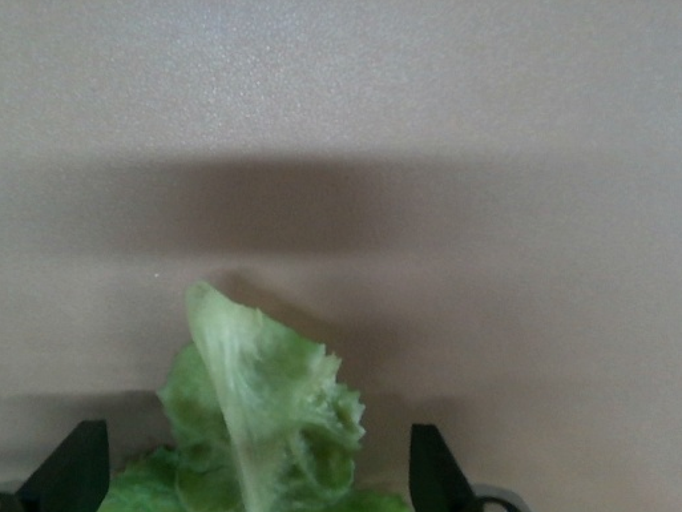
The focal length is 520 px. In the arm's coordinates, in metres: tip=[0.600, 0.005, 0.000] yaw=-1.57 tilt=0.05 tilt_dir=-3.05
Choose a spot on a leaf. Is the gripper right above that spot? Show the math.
Leaf: pixel (262, 460)
Spot straight below the gripper: (264, 436)
Error right in the picture ≈ 0.001 m
Error up in the picture ≈ 0.002 m
Picture right, in the arm's axes = (cos(yaw), sin(yaw)) = (cos(-1.57), sin(-1.57)) = (0.001, -1.000)
Picture up, in the arm's axes = (-sin(yaw), cos(yaw)) = (1.000, 0.001)
Move = error right × picture right + error up × picture up = 0.001 × (0.001, -1.000) + 0.002 × (1.000, 0.001) = (0.002, -0.001) m
Goal = tip + move = (0.600, 0.005) + (0.002, -0.001) = (0.602, 0.004) m
Length of the move = √(0.002² + (-0.001)²) = 0.002 m
Lined up (within 0.02 m)? 0.002 < 0.02, so yes
